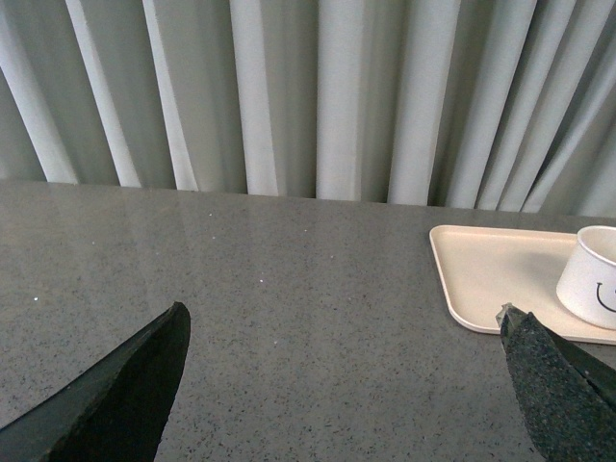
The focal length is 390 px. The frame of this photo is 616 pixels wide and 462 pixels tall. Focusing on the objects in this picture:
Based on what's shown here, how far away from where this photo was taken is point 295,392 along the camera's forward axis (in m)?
0.355

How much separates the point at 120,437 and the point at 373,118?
629 millimetres

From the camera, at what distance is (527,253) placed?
1.815 ft

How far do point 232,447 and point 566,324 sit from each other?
38.2 cm

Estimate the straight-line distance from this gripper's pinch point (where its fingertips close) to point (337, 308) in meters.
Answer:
0.357

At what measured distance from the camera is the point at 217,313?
44.4 centimetres

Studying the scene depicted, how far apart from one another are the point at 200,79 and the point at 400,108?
32.6 centimetres

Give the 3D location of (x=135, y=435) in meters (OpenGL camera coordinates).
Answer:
(-0.034, -0.039, -0.075)

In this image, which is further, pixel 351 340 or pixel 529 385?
pixel 351 340

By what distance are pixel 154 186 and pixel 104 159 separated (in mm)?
111

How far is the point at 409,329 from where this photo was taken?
42.5cm

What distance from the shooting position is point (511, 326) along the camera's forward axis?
0.311 ft

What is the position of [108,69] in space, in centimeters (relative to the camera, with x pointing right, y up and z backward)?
(-31.7, 26.6, -60.6)

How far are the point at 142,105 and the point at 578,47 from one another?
67.2cm

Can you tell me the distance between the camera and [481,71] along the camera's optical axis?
22.12 inches

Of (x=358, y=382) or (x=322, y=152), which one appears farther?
(x=322, y=152)

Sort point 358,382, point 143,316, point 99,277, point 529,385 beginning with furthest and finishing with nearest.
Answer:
point 99,277
point 143,316
point 358,382
point 529,385

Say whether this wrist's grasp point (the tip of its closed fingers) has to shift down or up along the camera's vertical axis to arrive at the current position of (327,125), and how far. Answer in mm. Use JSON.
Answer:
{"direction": "up", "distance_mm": 204}

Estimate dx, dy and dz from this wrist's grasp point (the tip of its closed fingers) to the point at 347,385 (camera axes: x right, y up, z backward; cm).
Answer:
(2.9, -11.9, -26.1)

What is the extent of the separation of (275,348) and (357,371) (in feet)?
0.284

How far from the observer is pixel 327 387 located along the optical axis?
36.0 centimetres

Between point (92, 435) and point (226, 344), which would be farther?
point (226, 344)

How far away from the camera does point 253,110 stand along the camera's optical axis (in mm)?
621

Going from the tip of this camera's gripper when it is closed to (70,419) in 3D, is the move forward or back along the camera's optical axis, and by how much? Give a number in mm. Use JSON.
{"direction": "back", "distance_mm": 40}

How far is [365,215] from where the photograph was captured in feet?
2.154

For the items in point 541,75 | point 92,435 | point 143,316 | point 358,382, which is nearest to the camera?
point 92,435

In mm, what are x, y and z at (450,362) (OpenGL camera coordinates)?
(145, -127, -386)
